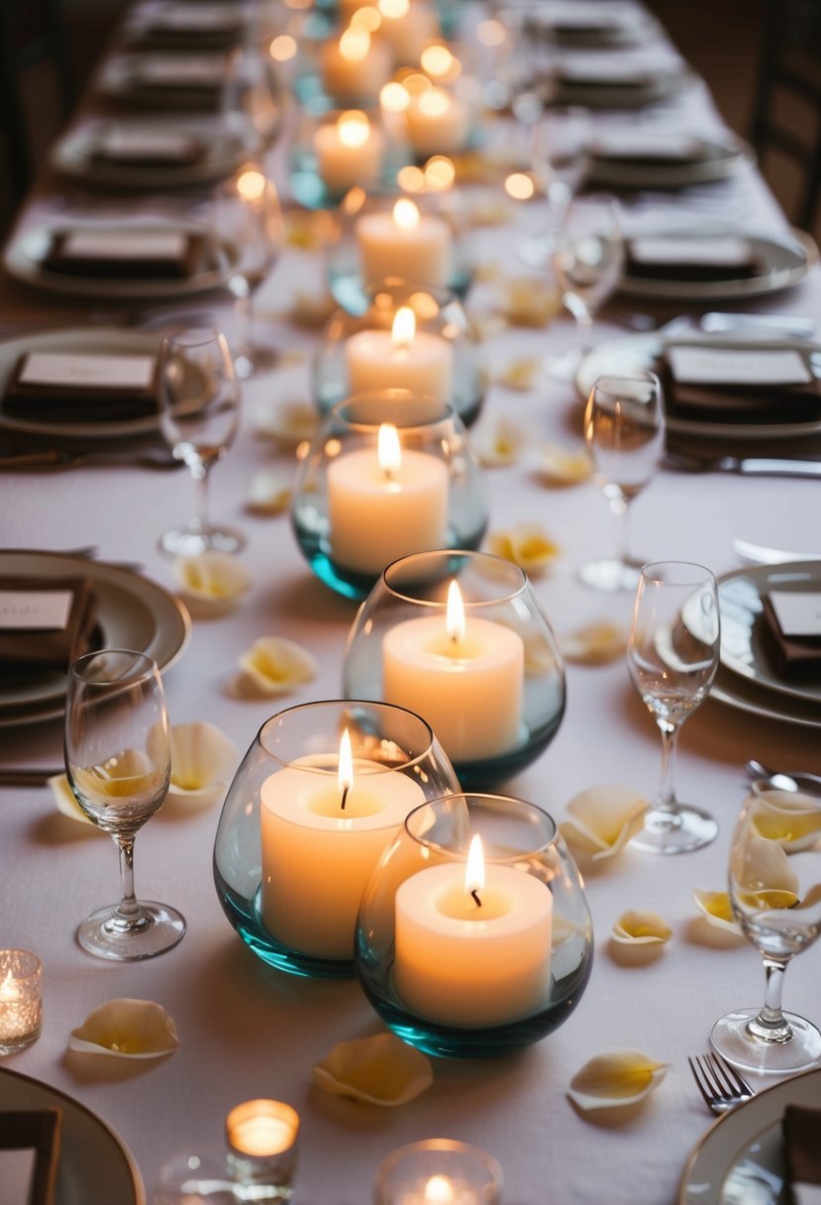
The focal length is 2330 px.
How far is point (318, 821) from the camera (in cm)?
128.8
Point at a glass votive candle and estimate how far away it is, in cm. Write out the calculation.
Position in the image: (462, 658)
Endpoints: (385, 569), (540, 752)
Span in pixels = √((540 - 385)² + (752 - 569)²) = 240 px
Real span ≈ 15.0 cm
Distance = focal length × real span / span in pixels = 2330 × 15.0 / 240 = 145.6 cm
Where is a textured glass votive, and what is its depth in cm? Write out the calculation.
Position in the image: (385, 489)
Endpoints: (308, 561), (458, 418)
Span in pixels = √((458 - 308)² + (561 - 418)²) = 207 px
Real span ≈ 15.1 cm
Distance = focal length × real span / span in pixels = 2330 × 15.1 / 207 = 170.0 cm
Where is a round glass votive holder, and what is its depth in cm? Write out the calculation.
Position in the image: (319, 826)
Endpoints: (256, 954), (379, 704)
Span in pixels = √((379 - 256)² + (954 - 704)²) = 279 px
Real span ≈ 15.6 cm
Distance = focal length × real span / span in pixels = 2330 × 15.6 / 279 = 130.3 cm
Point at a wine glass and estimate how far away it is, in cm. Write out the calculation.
Position in the image: (121, 786)
Endpoints: (111, 648), (133, 957)
Span in pixels = √((133 - 111)² + (957 - 648)²) = 310 px
Real span ≈ 17.6 cm
Distance = focal length × real span / span in pixels = 2330 × 17.6 / 310 = 132.3 cm
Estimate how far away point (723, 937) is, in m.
1.363
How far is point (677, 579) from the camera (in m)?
1.462
